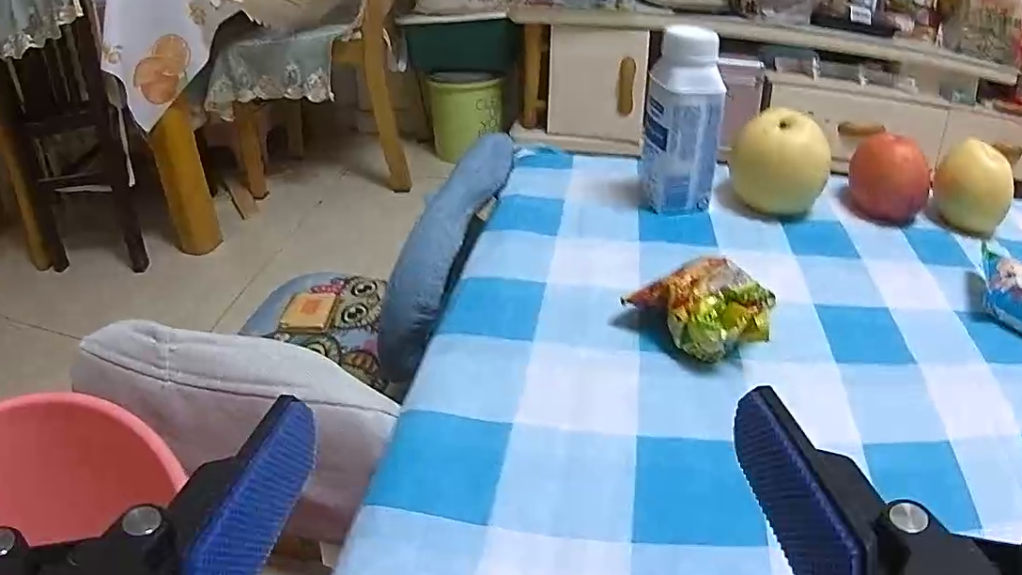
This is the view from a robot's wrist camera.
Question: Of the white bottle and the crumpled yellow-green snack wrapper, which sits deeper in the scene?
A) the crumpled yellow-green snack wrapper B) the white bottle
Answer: B

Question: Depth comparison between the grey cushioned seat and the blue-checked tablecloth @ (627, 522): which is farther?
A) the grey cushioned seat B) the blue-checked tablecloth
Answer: A

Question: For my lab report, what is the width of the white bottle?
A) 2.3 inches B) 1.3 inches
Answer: A

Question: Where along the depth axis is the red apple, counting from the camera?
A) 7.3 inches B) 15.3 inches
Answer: B

